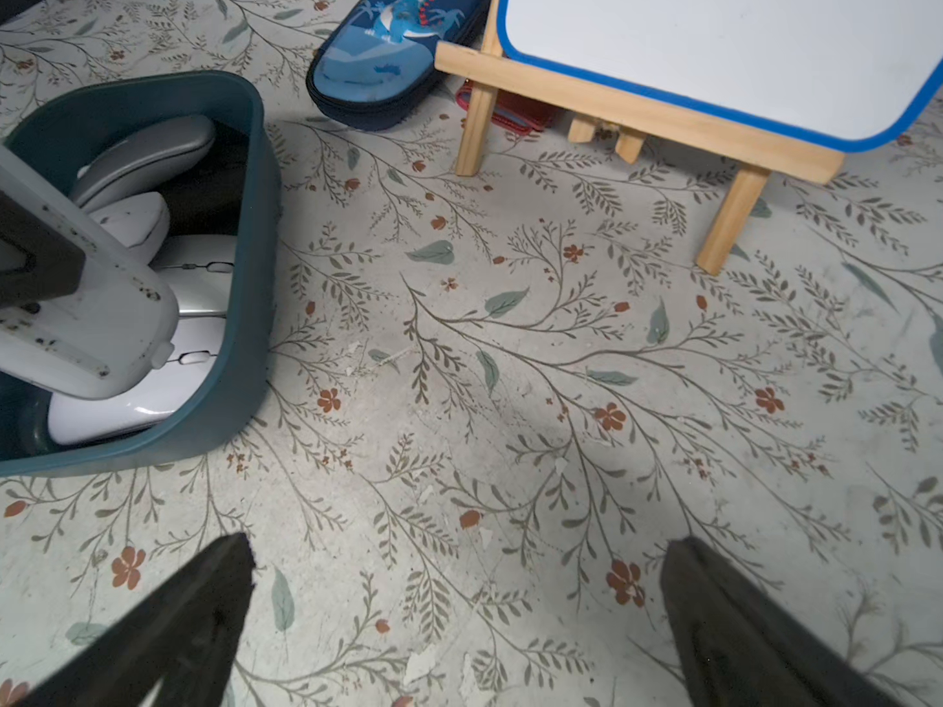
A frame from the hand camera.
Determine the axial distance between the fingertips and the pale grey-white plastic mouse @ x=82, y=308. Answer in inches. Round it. About 3 in.
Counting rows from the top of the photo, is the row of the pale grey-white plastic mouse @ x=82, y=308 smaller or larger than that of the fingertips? Smaller.
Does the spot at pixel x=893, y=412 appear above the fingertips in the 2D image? Yes.
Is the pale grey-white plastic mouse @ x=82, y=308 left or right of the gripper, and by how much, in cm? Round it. Left 14 cm.
